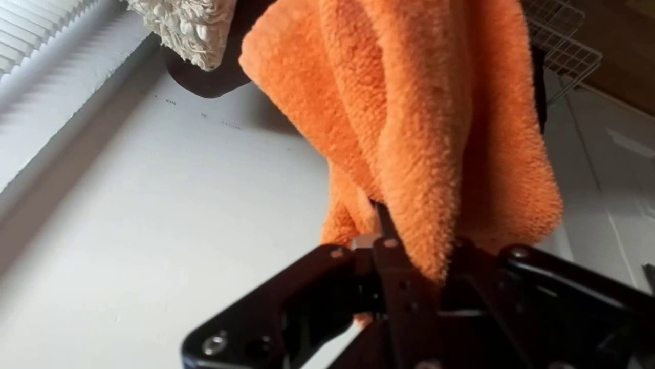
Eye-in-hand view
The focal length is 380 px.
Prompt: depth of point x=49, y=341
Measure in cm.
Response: 41.6 cm.

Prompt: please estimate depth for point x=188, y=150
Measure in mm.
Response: 573 mm.

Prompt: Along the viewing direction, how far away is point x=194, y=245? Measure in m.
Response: 0.507 m.

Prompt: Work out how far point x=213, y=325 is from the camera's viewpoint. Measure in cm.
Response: 9.0 cm.

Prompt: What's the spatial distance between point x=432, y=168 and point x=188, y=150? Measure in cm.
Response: 51.6 cm.

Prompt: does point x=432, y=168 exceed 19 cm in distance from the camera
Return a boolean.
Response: False

